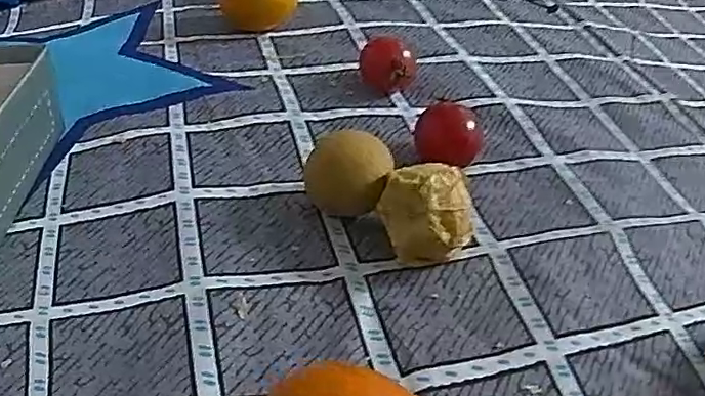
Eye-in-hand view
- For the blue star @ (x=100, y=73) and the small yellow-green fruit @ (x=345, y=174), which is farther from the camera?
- the blue star
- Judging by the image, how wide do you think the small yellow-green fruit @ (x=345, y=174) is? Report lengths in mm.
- 23 millimeters
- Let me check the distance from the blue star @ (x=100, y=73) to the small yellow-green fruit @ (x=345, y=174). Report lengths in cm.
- 13.5 centimeters
